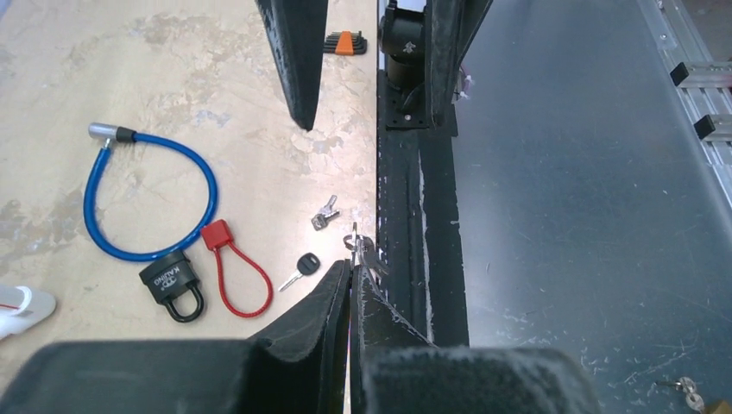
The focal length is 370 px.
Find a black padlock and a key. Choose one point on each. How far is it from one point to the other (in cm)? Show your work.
Black padlock: at (168, 276), depth ≈ 45.4 cm
Key: at (308, 263), depth ≈ 48.6 cm
Difference in the image plane ≈ 16.8 cm
Depth difference = 48.6 − 45.4 = 3.2 cm
Distance = √(difference in the image plane² + depth difference²) = √(16.8² + 3.2²) = 17.1 cm
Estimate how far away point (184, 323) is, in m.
0.445
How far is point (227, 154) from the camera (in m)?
0.563
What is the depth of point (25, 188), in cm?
53.2
